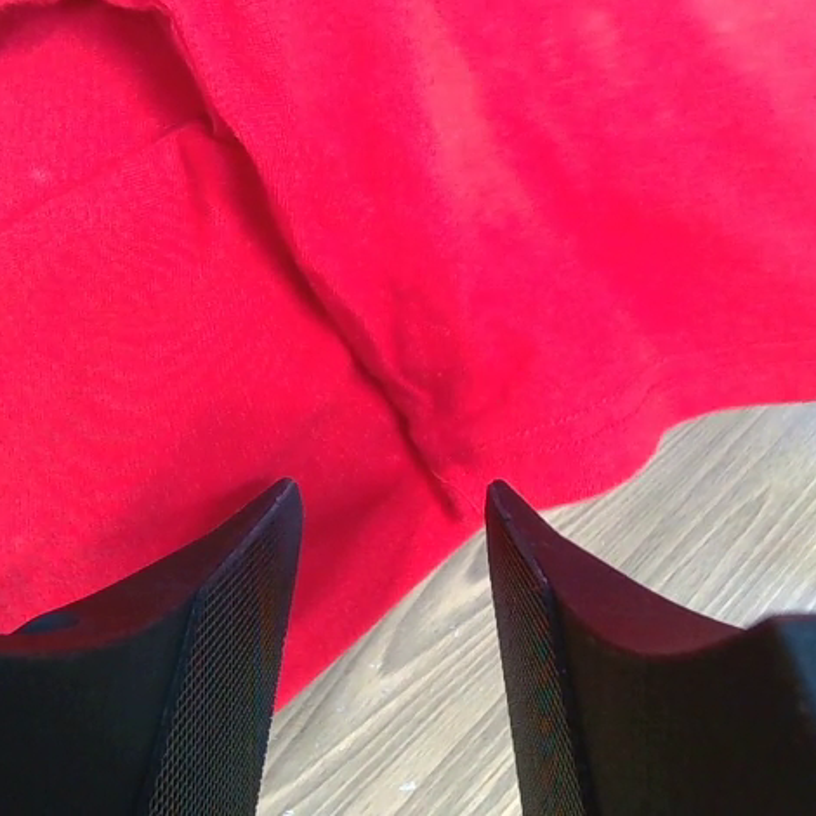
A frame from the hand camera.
how far the red cloth at (396, 247) from gripper fingers
0.053 m.
